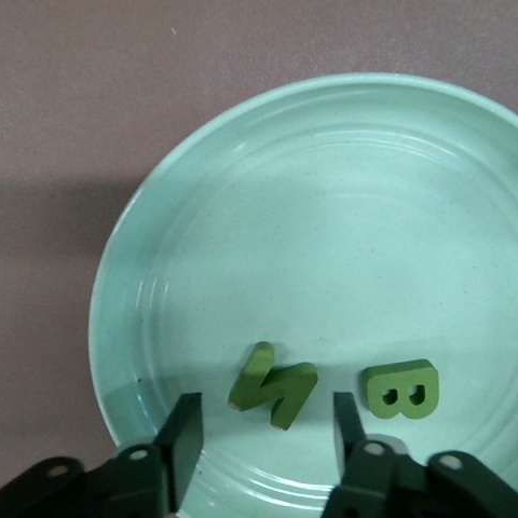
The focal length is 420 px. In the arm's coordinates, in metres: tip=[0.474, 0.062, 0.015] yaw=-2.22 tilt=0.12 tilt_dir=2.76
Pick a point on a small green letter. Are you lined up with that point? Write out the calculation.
Small green letter: at (403, 387)
Going straight down, the gripper lands at: (266, 400)
Offset right in the picture ≈ 0.058 m
Offset up in the picture ≈ 0.003 m
Picture right, in the arm's axes = (cos(yaw), sin(yaw)) = (cos(-2.22), sin(-2.22)) = (-0.605, -0.797)
Picture up, in the arm's axes = (-sin(yaw), cos(yaw)) = (0.797, -0.605)
Move = offset right × picture right + offset up × picture up = 0.058 × (-0.605, -0.797) + 0.003 × (0.797, -0.605) = (-0.033, -0.048) m
New position = tip + move = (0.474, 0.062) + (-0.033, -0.048) = (0.441, 0.014) m
Length of the move = √((-0.033)² + (-0.048)²) = 0.058 m
Lined up (within 0.02 m)? 0.058 ≥ 0.02, so no
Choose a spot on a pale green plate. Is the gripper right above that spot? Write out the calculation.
Pale green plate: at (357, 221)
Going straight down, the gripper lands at: (266, 400)
Offset right in the picture ≈ 0.037 m
Offset up in the picture ≈ 0.073 m
Picture right, in the arm's axes = (cos(yaw), sin(yaw)) = (cos(-2.22), sin(-2.22)) = (-0.605, -0.797)
Picture up, in the arm's axes = (-sin(yaw), cos(yaw)) = (0.797, -0.605)
Move = offset right × picture right + offset up × picture up = 0.037 × (-0.605, -0.797) + 0.073 × (0.797, -0.605) = (0.036, -0.074) m
New position = tip + move = (0.474, 0.062) + (0.036, -0.074) = (0.510, -0.012) m
Length of the move = √(0.036² + (-0.074)²) = 0.082 m
Lined up (within 0.02 m)? 0.082 ≥ 0.02, so no
